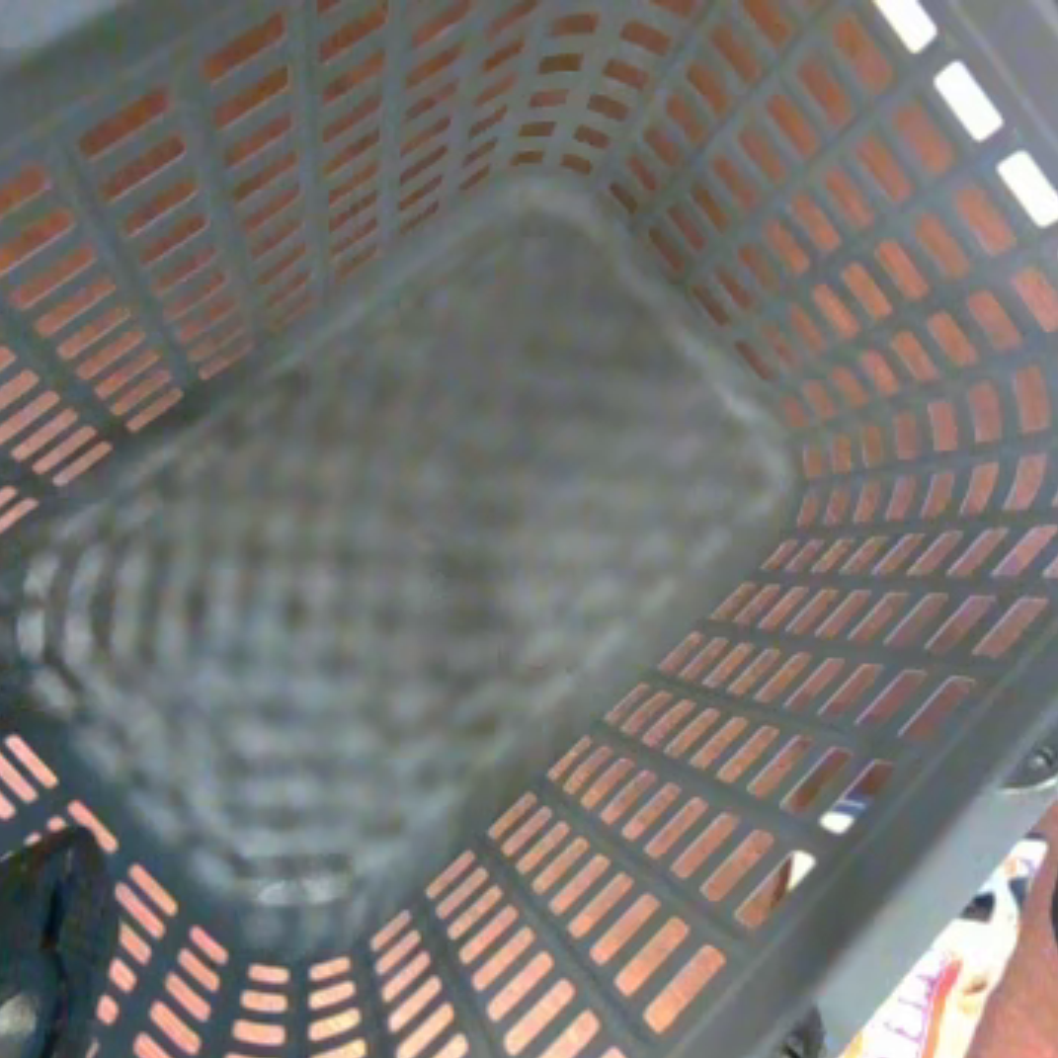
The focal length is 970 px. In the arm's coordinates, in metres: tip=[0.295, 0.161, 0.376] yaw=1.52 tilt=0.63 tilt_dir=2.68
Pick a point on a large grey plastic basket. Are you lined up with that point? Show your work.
Large grey plastic basket: pixel (448, 448)
Spot straight below the gripper: (368, 693)
Error right in the image: about 0.033 m
Error up in the image: about 0.116 m
Image right, in the arm's axes = (cos(yaw), sin(yaw)) = (cos(1.52), sin(1.52)) = (0.051, 0.999)
Image up, in the arm's axes = (-sin(yaw), cos(yaw)) = (-0.999, 0.051)
Move = error right * image right + error up * image up = 0.033 * (0.051, 0.999) + 0.116 * (-0.999, 0.051) = (-0.114, 0.039) m
Target = tip + move = (0.295, 0.161) + (-0.114, 0.039) = (0.181, 0.200) m
Length of the move = sqrt((-0.114)^2 + 0.039^2) = 0.120 m
Lined up (within 0.02 m)? 0.120 >= 0.02, so no
